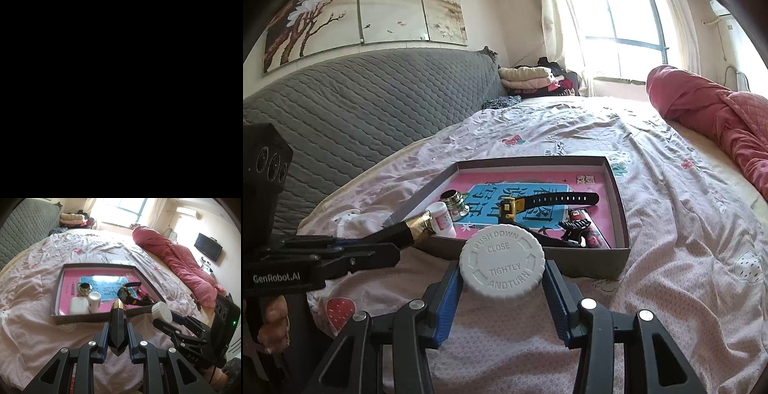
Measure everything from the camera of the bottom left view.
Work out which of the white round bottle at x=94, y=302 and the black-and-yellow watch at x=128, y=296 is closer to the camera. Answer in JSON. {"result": "white round bottle"}
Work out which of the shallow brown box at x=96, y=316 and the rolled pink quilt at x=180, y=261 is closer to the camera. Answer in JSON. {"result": "shallow brown box"}
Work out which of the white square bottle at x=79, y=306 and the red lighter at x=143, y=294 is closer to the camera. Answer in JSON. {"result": "white square bottle"}
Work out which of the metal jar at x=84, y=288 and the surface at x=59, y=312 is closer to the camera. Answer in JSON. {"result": "surface at x=59, y=312"}
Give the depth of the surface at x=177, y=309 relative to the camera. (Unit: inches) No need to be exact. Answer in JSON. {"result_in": 12}
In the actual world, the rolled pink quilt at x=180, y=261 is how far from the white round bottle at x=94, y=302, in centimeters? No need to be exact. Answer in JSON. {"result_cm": 90}
